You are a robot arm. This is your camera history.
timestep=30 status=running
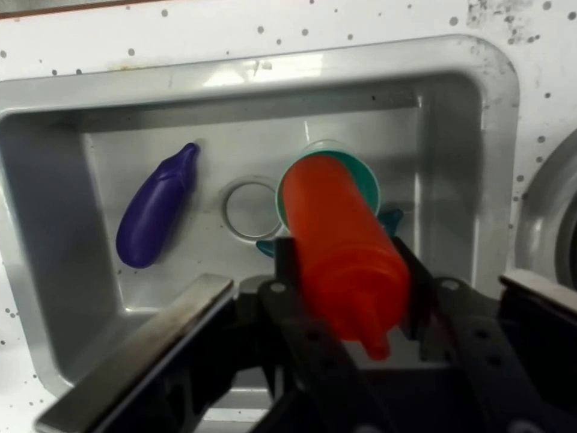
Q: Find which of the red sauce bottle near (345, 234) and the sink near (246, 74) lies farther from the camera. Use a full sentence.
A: As for the red sauce bottle near (345, 234) and the sink near (246, 74), the farther away is the sink.
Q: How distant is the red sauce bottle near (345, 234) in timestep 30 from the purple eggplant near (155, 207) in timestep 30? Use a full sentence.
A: The distance from the purple eggplant near (155, 207) in timestep 30 to the red sauce bottle near (345, 234) in timestep 30 is 16.3 cm.
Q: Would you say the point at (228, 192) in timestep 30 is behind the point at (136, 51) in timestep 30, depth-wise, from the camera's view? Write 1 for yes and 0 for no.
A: 1
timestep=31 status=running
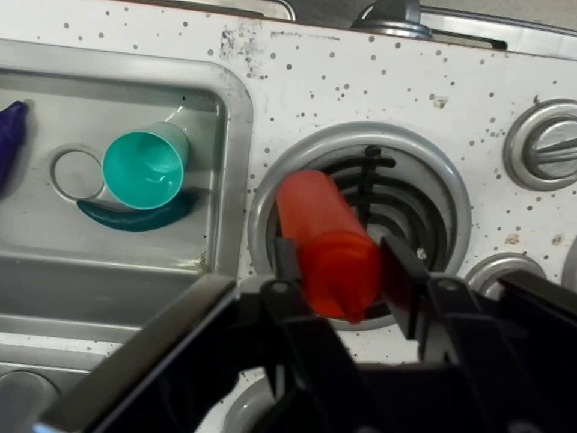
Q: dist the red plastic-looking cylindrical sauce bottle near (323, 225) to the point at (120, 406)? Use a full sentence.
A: As the crow flies, the red plastic-looking cylindrical sauce bottle near (323, 225) to the point at (120, 406) is 10.6 cm.
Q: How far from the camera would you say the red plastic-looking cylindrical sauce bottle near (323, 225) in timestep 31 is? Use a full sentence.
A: Seen from the camera, the red plastic-looking cylindrical sauce bottle near (323, 225) in timestep 31 lies at a depth of 17.2 cm.
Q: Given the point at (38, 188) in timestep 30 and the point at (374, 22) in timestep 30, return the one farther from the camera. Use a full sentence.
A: Comparing the point at (374, 22) in timestep 30 and the point at (38, 188) in timestep 30, the more distant object is the point at (38, 188) in timestep 30.
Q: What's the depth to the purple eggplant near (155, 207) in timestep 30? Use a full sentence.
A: Measured from the camera, the purple eggplant near (155, 207) in timestep 30 is 27.3 cm away.
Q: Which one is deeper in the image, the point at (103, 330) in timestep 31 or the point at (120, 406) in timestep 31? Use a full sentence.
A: Of the point at (120, 406) in timestep 31 and the point at (103, 330) in timestep 31, the one farther from the camera is the point at (103, 330) in timestep 31.
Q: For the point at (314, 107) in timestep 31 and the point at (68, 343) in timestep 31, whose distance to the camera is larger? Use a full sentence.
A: Between the point at (314, 107) in timestep 31 and the point at (68, 343) in timestep 31, the more distant from the lens is the point at (68, 343) in timestep 31.
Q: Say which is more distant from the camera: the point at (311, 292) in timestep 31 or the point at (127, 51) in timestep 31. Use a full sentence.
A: Out of the point at (311, 292) in timestep 31 and the point at (127, 51) in timestep 31, the one further from the camera is the point at (127, 51) in timestep 31.
